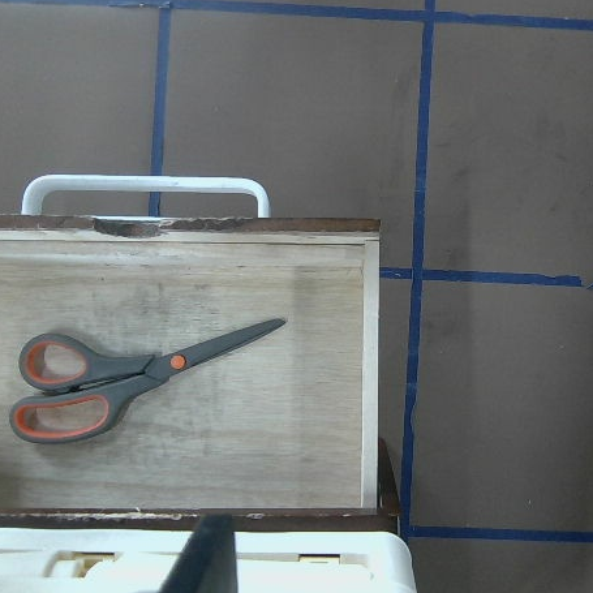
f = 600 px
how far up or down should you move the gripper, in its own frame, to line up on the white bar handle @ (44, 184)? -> 0.115 metres up
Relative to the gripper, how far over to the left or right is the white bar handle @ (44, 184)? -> 0.237 metres to the left
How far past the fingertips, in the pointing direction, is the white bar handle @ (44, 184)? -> 0.266 metres
